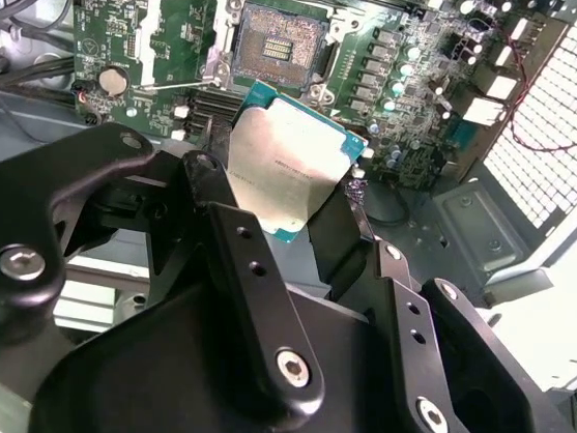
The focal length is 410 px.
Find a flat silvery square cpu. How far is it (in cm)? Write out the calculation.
Location: (286, 168)
Edge pixels: (230, 135), (330, 194)
Apparent span = sqrt((330 - 230)^2 + (194 - 135)^2) = 116 px
Actual span: about 4.2 cm
Distance from the camera = focal length * actual span / apparent span = 410 * 4.2 / 116 = 14.8 cm
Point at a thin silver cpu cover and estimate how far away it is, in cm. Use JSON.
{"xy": [221, 28], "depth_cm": 27.4}
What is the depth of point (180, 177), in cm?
10.7
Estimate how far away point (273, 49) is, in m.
0.288
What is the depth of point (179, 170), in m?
0.110
